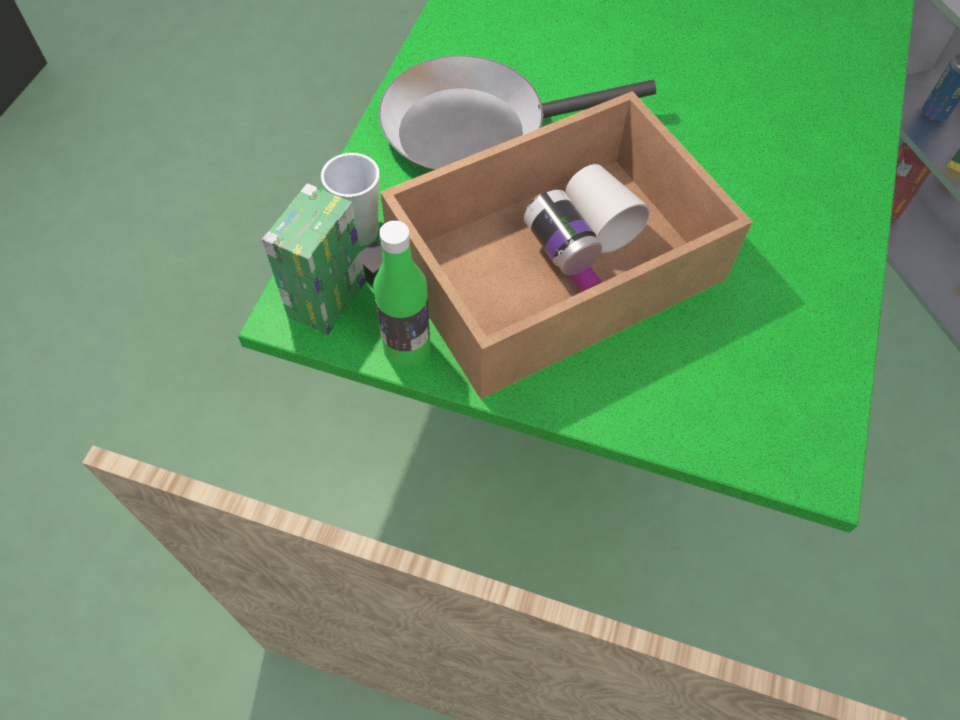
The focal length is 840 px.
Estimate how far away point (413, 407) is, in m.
1.88
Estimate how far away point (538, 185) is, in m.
1.18
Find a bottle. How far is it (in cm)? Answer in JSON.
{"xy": [401, 300], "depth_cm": 93.1}
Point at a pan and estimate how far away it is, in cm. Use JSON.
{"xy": [471, 108], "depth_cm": 128.3}
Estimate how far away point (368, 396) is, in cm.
189.2
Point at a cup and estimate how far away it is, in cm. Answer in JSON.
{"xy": [355, 180], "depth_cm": 111.7}
